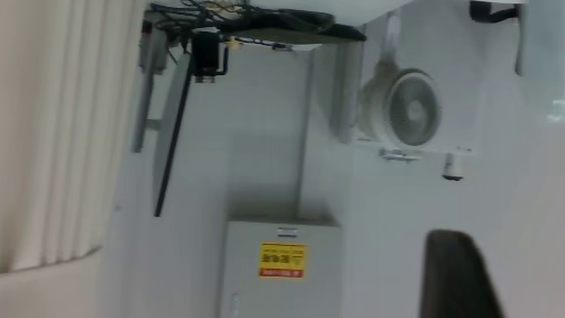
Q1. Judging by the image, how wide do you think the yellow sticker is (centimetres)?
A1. That'd be about 16 centimeters.

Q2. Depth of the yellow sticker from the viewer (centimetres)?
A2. 233 centimeters, roughly.

